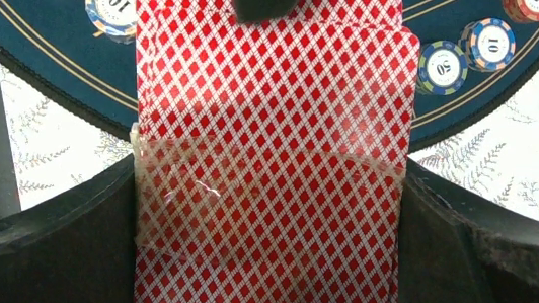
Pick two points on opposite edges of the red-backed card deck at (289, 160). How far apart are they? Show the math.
Real span ≈ 6.3 cm
Edges: (140, 159), (404, 162)
Span in pixels = √((404 − 140)² + (162 − 159)²) = 264 px
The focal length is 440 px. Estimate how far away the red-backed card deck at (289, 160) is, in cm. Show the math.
Distance from the camera = focal length × real span / span in pixels = 440 × 6.3 / 264 = 10.5 cm
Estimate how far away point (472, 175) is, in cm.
36.0
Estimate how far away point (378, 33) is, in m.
0.10
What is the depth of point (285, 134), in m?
0.10
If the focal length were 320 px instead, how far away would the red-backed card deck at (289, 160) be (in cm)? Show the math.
Distance from the camera = focal length × real span / span in pixels = 320 × 6.3 / 264 = 7.6 cm
